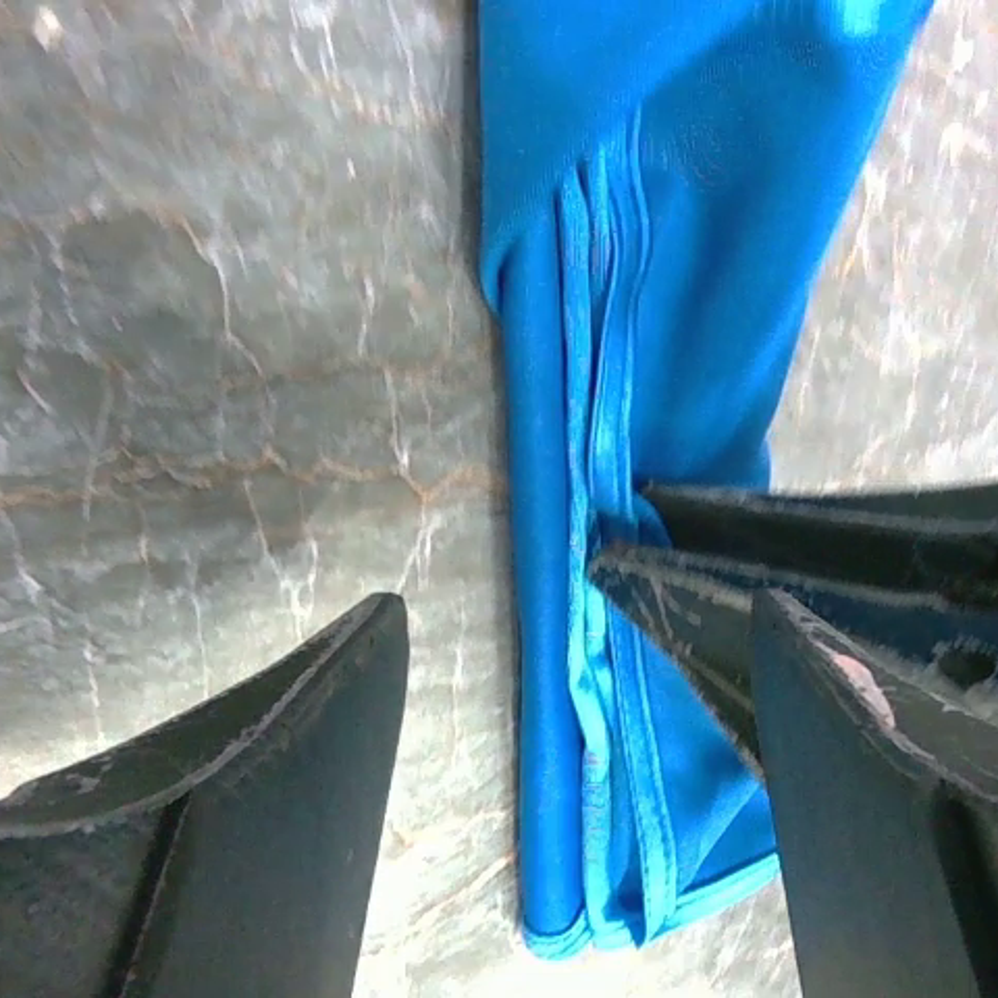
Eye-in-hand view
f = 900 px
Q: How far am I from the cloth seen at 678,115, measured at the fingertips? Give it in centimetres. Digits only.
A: 9.6
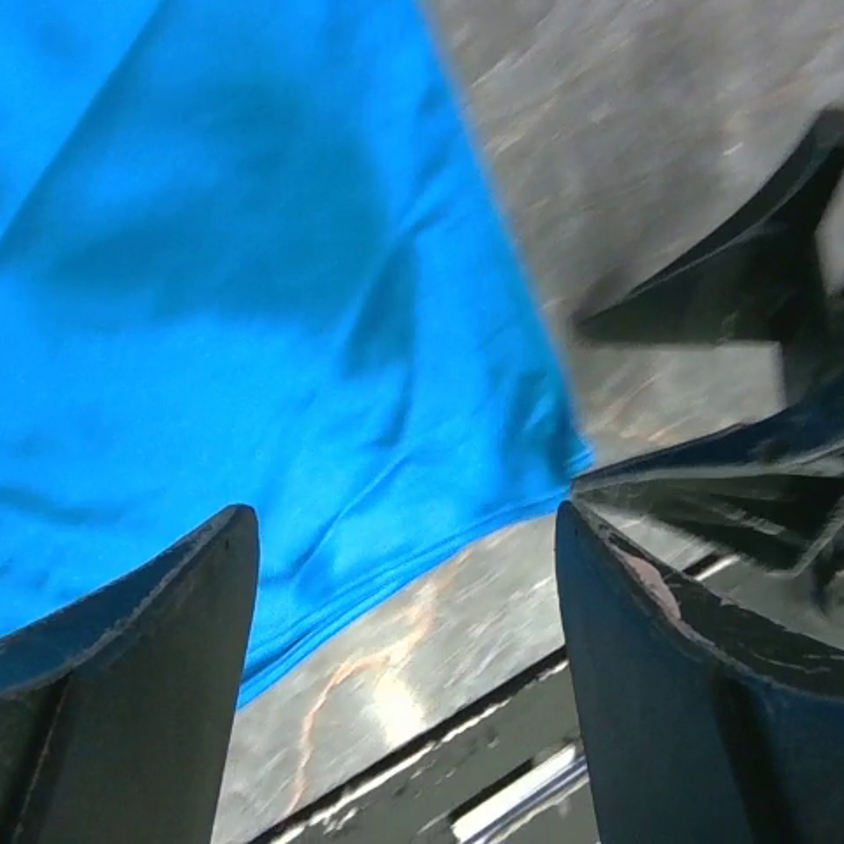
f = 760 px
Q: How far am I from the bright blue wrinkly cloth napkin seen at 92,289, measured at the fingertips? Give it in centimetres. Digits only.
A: 14.0
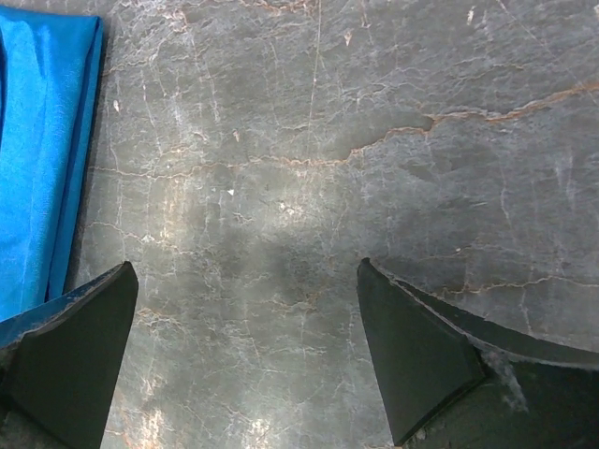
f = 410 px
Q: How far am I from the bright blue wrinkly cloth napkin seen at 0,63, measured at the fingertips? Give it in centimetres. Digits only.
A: 18.9
